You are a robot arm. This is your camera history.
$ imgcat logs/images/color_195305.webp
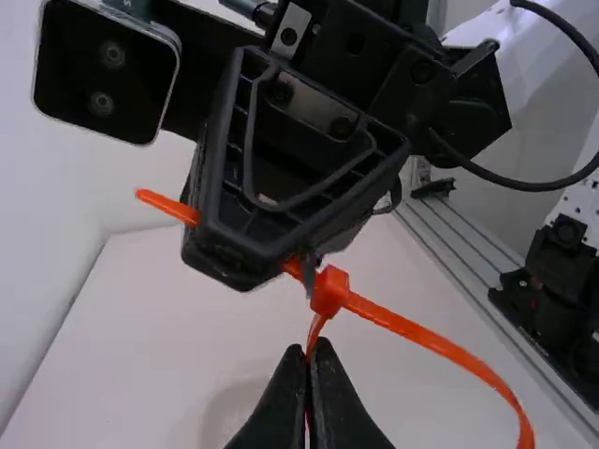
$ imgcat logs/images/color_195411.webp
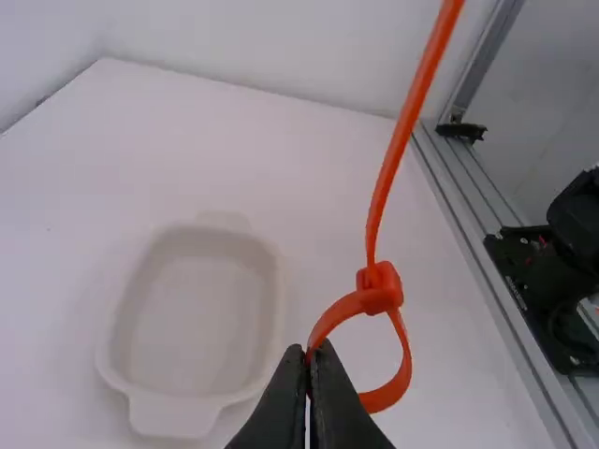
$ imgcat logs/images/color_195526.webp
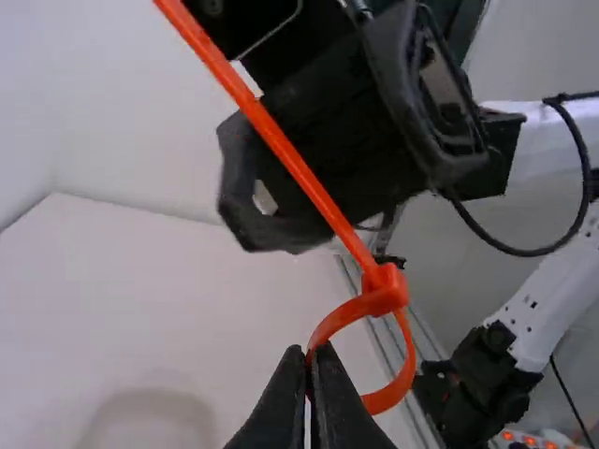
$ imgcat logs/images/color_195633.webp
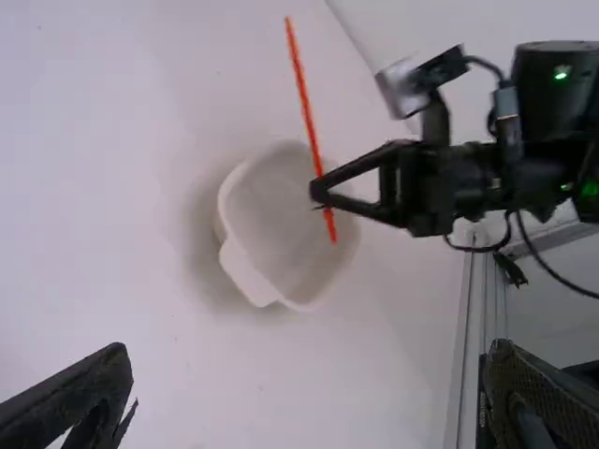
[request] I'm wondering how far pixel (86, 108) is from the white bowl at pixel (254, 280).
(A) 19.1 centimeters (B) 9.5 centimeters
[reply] A
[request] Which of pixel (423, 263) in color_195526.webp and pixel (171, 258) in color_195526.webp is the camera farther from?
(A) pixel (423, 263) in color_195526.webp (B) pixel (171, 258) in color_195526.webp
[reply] A
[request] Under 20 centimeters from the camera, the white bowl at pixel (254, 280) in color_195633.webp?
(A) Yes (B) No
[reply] B
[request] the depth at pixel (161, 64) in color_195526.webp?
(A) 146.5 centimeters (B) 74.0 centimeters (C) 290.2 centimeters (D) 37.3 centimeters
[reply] B
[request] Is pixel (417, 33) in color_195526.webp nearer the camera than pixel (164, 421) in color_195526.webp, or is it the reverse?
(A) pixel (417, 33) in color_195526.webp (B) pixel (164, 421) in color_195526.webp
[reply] A
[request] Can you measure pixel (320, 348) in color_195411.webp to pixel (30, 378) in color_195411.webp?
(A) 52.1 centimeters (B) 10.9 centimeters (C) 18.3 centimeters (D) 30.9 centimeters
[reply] D
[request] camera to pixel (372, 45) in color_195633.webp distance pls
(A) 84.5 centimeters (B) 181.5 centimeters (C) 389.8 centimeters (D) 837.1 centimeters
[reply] A
